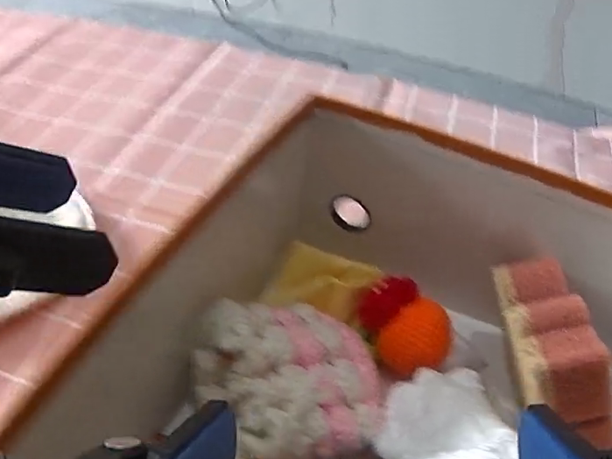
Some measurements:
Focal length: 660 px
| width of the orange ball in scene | 4.1 centimeters |
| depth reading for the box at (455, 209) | 34.7 centimeters |
